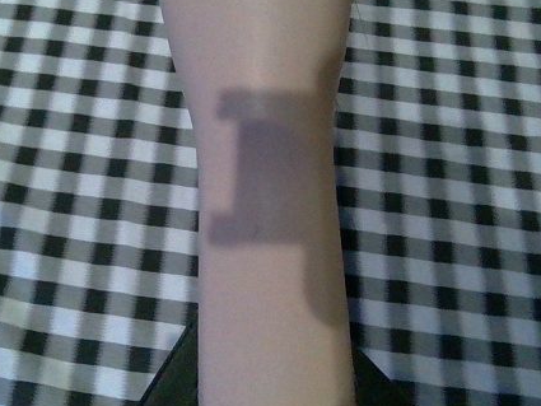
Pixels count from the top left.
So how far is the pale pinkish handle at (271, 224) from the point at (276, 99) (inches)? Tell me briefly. About 0.9 inches apart.
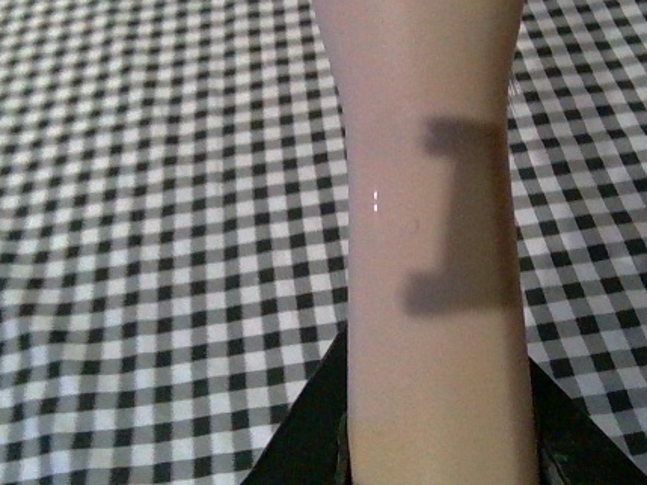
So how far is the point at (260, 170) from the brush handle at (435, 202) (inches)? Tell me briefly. About 13.4 inches apart.
